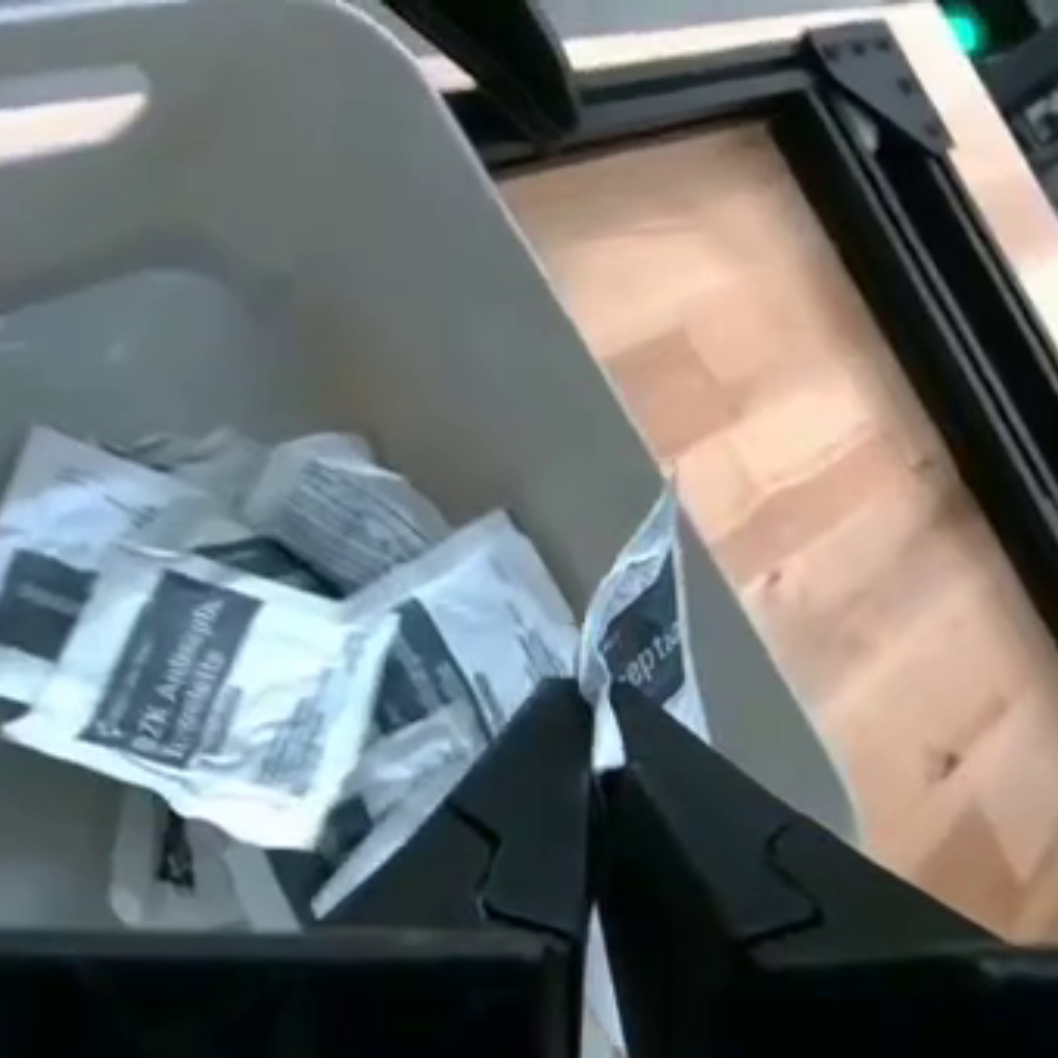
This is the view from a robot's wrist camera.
(1) How long do you think the small white antiseptic packet near (337, 508) is? Round it.
Solution: 4 cm.
(2) Can you estimate how wide the small white antiseptic packet near (337, 508) actually is? Round it.
Solution: 2 cm.
